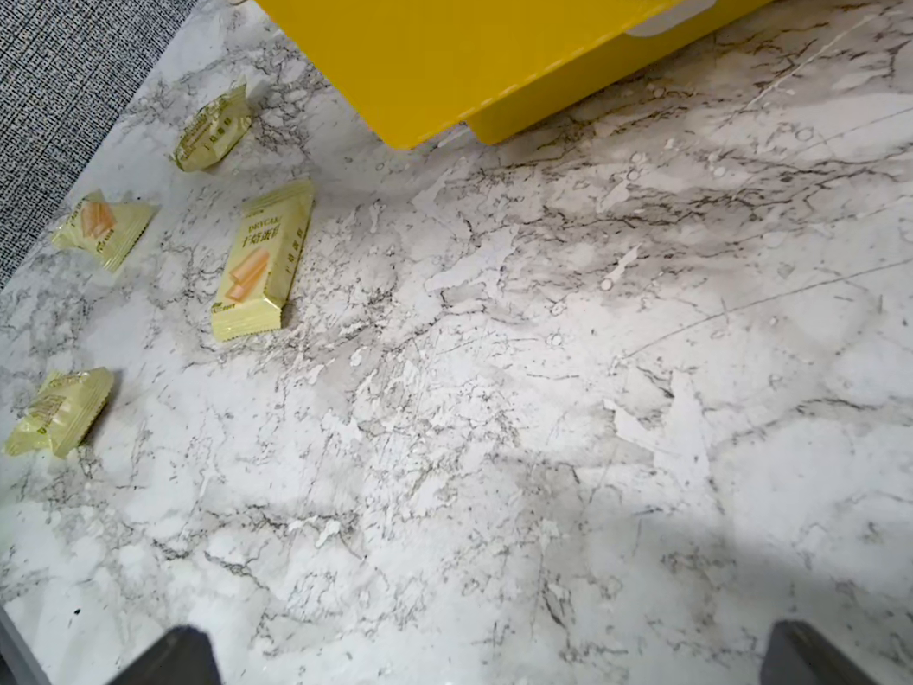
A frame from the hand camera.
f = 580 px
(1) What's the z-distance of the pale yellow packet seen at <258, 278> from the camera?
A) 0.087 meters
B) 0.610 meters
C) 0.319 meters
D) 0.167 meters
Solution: C)
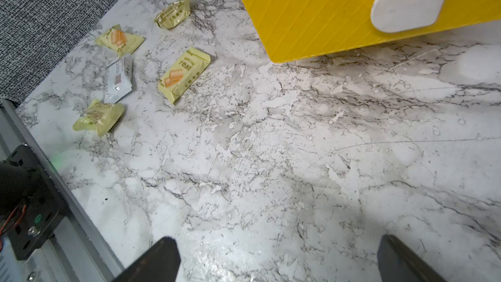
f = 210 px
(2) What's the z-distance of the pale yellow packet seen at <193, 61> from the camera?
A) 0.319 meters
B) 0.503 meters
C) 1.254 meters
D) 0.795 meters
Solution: A)
